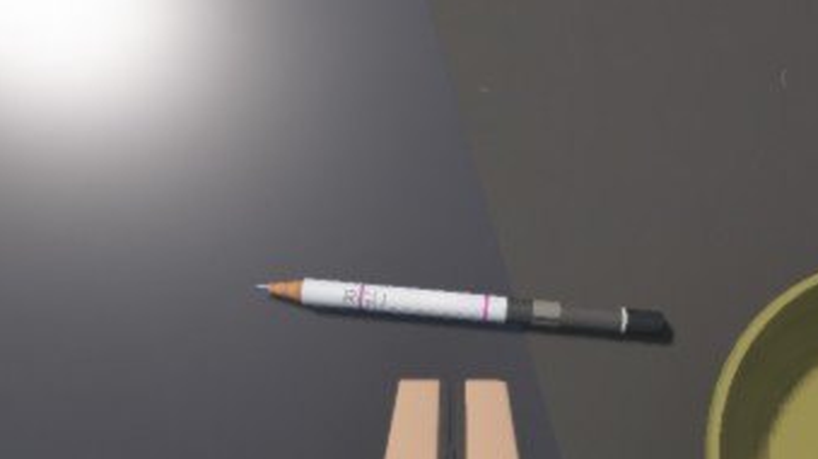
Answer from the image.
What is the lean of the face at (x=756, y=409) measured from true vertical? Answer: Roughly 56°
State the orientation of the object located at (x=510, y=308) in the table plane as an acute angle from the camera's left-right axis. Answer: Roughly 6°
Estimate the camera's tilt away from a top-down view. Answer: Roughly 7°
